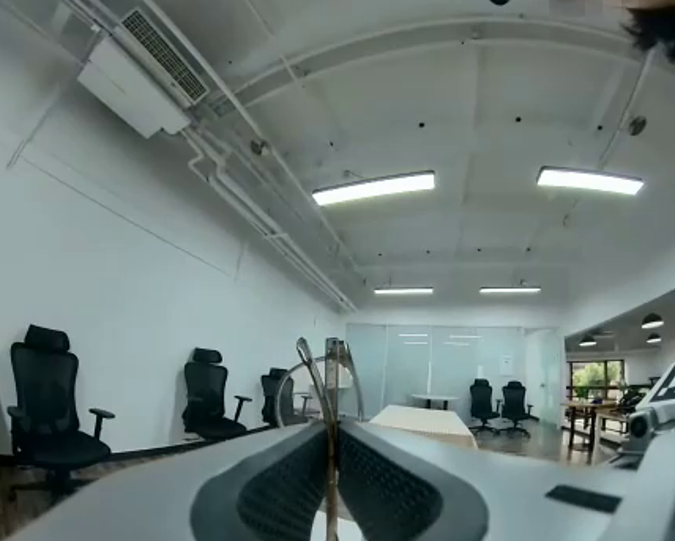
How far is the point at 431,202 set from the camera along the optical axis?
3569 mm

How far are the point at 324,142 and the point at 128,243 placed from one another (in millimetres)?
2372

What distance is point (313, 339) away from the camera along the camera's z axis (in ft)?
16.168

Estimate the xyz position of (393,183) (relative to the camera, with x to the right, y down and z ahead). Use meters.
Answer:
(0.510, -0.800, 2.127)

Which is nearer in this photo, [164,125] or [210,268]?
[164,125]

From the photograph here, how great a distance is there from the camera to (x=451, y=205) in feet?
11.673

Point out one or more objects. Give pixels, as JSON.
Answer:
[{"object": "glasses", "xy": [330, 374]}]

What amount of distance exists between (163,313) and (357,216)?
10.771 feet

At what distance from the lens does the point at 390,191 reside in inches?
87.26

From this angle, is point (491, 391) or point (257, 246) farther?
point (491, 391)

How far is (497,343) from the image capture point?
15.476 feet

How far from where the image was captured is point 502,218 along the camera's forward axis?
3555 millimetres

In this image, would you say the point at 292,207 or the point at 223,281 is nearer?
the point at 223,281

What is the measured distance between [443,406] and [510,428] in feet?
4.861

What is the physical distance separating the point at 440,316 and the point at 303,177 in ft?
14.576

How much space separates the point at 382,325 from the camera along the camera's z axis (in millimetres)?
5960

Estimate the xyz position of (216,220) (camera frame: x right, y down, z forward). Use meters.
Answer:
(-1.505, -0.665, 2.794)

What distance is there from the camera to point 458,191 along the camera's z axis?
324.4 cm
